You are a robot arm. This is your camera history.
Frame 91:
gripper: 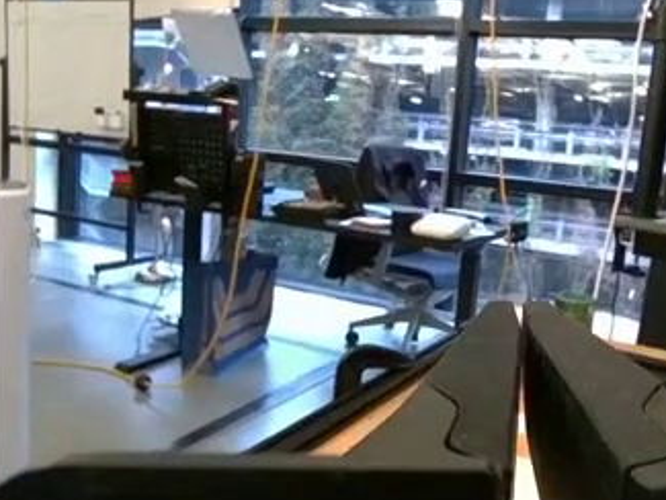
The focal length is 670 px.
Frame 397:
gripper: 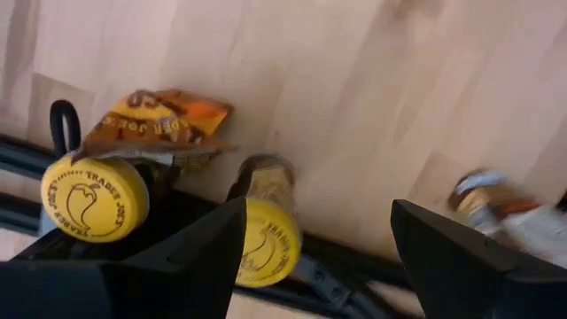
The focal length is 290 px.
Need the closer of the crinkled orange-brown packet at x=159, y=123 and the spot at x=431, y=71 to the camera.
the crinkled orange-brown packet at x=159, y=123
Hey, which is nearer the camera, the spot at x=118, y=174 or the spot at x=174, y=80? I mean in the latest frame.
the spot at x=118, y=174
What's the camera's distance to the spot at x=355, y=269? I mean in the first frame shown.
around 3.26 m
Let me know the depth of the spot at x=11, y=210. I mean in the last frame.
around 0.24 m
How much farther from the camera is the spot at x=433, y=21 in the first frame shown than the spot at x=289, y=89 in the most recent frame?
3.42 m
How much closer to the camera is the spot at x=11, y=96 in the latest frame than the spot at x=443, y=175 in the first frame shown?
3.52 m
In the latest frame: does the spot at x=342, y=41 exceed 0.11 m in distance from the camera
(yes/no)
yes
